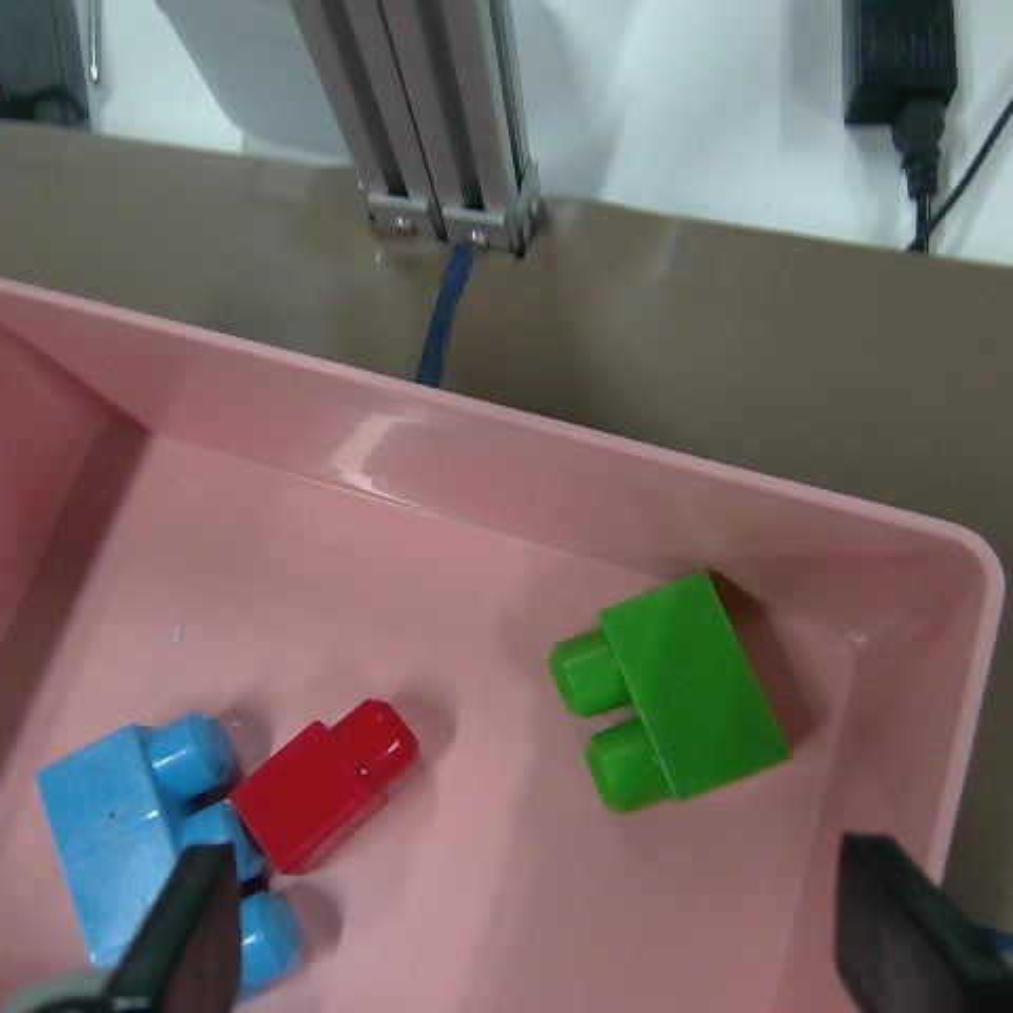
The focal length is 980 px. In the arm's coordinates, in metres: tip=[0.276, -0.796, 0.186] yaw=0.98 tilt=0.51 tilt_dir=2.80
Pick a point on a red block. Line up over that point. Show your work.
Red block: at (321, 786)
Where the gripper would land: (577, 877)
Error right in the picture ~ -0.077 m
Error up in the picture ~ 0.028 m
Picture right, in the arm's axes = (cos(yaw), sin(yaw)) = (cos(0.98), sin(0.98)) = (0.557, 0.830)
Picture up, in the arm's axes = (-sin(yaw), cos(yaw)) = (-0.830, 0.557)
Move = error right * picture right + error up * picture up = -0.077 * (0.557, 0.830) + 0.028 * (-0.830, 0.557) = (-0.066, -0.048) m
New position = tip + move = (0.276, -0.796) + (-0.066, -0.048) = (0.210, -0.844) m
Distance to move = sqrt((-0.066)**2 + (-0.048)**2) = 0.082 m
Lined up before moving (within 0.02 m)? 0.082 >= 0.02, so no
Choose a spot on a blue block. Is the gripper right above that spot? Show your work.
Blue block: at (121, 800)
Where the gripper would land: (577, 877)
Error right in the picture ~ -0.145 m
Error up in the picture ~ 0.026 m
Picture right, in the arm's axes = (cos(yaw), sin(yaw)) = (cos(0.98), sin(0.98)) = (0.557, 0.830)
Picture up, in the arm's axes = (-sin(yaw), cos(yaw)) = (-0.830, 0.557)
Move = error right * picture right + error up * picture up = -0.145 * (0.557, 0.830) + 0.026 * (-0.830, 0.557) = (-0.102, -0.106) m
New position = tip + move = (0.276, -0.796) + (-0.102, -0.106) = (0.174, -0.902) m
Distance to move = sqrt((-0.102)**2 + (-0.106)**2) = 0.147 m
Lined up (within 0.02 m)? 0.147 >= 0.02, so no
